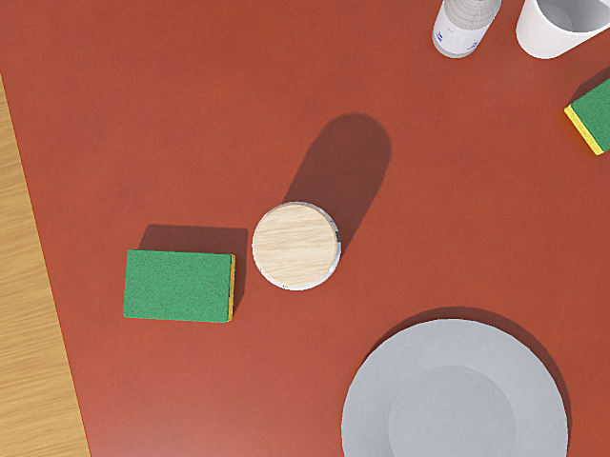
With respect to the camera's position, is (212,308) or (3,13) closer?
(212,308)

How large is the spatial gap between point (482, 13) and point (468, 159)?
0.535ft

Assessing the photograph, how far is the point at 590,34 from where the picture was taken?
0.625 metres

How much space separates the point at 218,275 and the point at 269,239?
108 mm

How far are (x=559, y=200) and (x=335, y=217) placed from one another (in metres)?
0.244

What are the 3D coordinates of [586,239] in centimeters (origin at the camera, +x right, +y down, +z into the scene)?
(30.4, 1.2, 71.7)

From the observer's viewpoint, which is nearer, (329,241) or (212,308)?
(329,241)

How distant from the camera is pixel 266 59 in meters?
0.750

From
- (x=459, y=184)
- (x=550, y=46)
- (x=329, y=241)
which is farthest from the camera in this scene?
(x=459, y=184)

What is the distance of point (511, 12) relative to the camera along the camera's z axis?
73.9cm

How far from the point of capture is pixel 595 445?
0.702m

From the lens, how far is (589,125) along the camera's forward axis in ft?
2.296

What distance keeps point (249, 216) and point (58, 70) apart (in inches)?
10.95

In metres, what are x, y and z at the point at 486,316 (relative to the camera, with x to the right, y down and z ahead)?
(0.196, 0.095, 0.717)

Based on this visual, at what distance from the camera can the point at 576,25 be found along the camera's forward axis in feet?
2.369

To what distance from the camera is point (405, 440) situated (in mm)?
708

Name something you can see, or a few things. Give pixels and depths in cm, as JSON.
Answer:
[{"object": "sponge", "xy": [179, 286], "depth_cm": 70.4}, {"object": "jar", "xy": [296, 246], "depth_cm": 61.9}]

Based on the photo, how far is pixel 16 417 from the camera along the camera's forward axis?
143.0 centimetres
